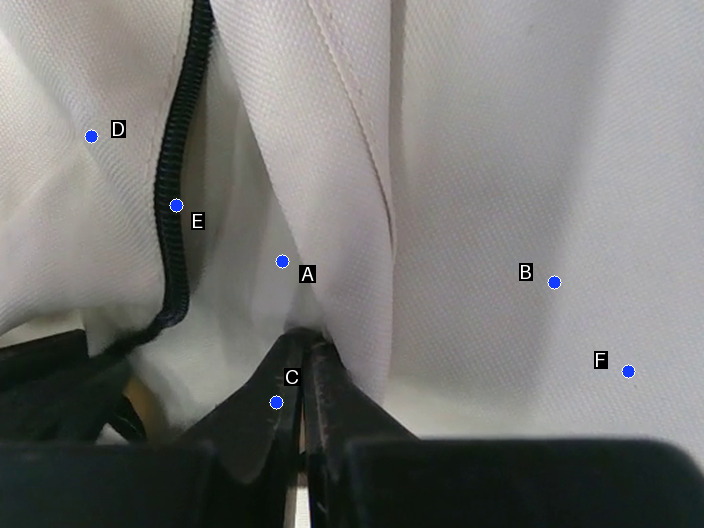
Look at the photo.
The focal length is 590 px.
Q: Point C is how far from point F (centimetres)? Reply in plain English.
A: About 7.3 centimeters.
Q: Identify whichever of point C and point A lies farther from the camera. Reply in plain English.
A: That's point A.
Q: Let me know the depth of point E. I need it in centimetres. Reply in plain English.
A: Roughly 14.0 centimeters from the viewpoint.
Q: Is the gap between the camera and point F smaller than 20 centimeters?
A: Yes
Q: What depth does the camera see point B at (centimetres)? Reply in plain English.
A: I'd say 12.1 centimeters.
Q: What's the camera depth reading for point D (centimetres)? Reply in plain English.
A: Approximately 13.2 centimeters.
